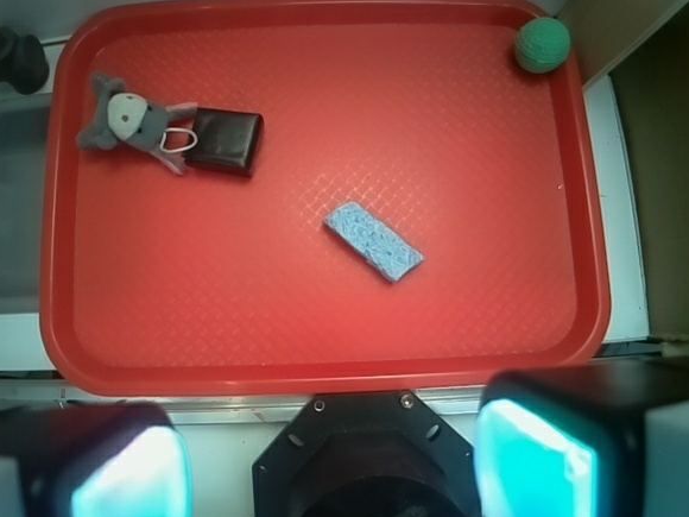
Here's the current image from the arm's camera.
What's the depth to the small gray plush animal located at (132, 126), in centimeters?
About 26.4 cm.
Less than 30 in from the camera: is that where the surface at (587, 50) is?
yep
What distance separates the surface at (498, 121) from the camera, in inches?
It's roughly 11.9 in from the lens.
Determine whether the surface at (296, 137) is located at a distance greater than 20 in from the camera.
nope
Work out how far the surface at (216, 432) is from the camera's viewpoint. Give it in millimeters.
Close to 269 mm.
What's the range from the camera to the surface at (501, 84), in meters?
0.305 m or so.
